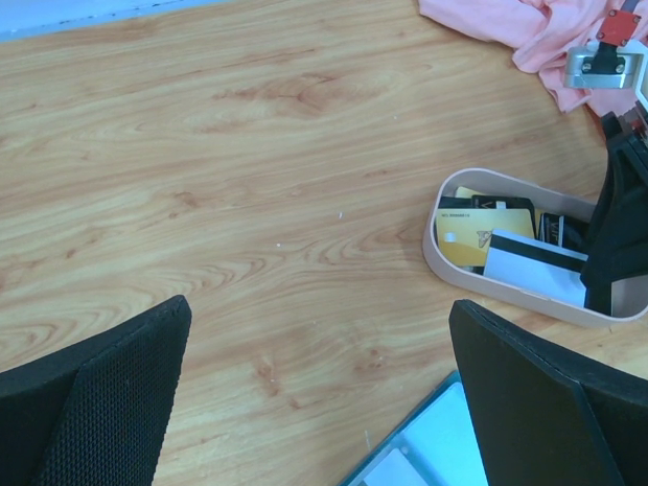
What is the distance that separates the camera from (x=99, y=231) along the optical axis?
0.41m

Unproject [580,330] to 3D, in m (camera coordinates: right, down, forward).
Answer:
(0.225, 0.077, 0.393)

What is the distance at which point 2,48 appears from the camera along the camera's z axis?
48.5 centimetres

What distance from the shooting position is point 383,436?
1.171 feet

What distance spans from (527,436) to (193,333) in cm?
32.8

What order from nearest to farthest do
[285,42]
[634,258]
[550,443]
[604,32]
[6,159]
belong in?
[550,443], [604,32], [634,258], [6,159], [285,42]

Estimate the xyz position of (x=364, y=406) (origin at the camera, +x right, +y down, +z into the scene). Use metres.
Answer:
(0.033, 0.133, 0.365)

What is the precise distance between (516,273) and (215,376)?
0.875ft

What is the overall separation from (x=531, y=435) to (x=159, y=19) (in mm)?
557

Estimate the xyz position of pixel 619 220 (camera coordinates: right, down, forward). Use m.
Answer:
(0.209, -0.016, 0.319)

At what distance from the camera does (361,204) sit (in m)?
0.43

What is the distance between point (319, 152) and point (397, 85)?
11.9 cm

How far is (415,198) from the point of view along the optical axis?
0.43 metres

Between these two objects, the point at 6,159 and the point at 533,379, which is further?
the point at 6,159

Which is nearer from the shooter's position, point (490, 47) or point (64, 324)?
point (64, 324)

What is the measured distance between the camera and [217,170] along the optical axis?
0.44 meters

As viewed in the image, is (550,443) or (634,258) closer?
(550,443)

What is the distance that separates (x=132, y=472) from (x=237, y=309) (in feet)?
0.94

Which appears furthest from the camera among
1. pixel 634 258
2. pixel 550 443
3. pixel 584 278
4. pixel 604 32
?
pixel 584 278

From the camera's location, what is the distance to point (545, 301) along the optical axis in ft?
1.23

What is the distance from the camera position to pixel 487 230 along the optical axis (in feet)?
1.30

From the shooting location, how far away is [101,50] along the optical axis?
48.9 centimetres

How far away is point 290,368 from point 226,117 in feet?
0.85
